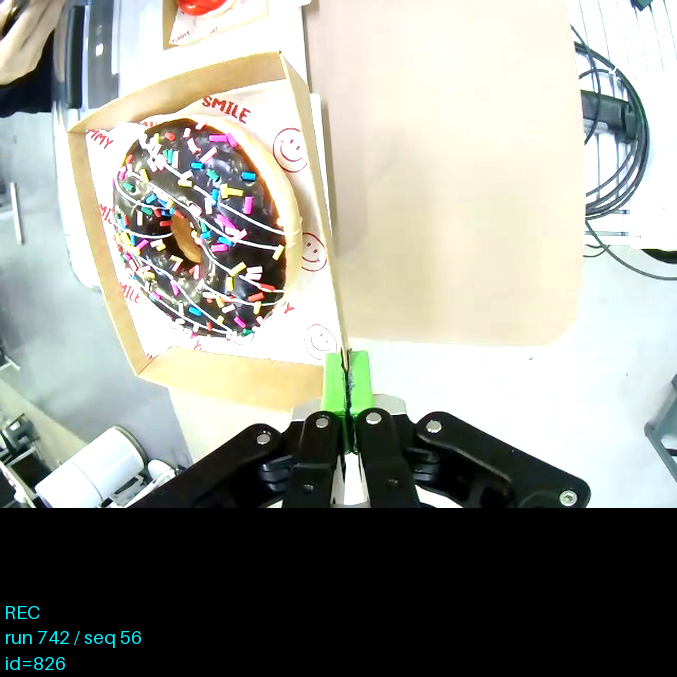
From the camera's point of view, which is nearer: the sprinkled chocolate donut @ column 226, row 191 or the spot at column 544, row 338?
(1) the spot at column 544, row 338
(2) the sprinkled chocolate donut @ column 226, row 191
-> 2
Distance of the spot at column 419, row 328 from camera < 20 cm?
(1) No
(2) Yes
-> 1
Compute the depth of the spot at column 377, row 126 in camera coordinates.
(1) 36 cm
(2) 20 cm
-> 1
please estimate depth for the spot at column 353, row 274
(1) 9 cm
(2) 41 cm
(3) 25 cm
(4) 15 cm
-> 2
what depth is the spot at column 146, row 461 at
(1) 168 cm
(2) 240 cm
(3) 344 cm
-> 2
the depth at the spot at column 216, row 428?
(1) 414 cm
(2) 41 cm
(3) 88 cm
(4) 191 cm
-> 4
